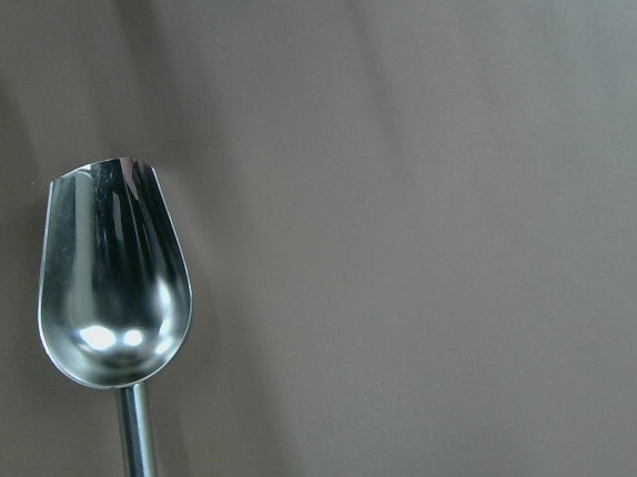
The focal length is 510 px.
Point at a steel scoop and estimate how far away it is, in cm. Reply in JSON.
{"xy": [110, 277], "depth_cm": 33.4}
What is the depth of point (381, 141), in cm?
36.1
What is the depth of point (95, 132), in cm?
36.0
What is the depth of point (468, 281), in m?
0.365
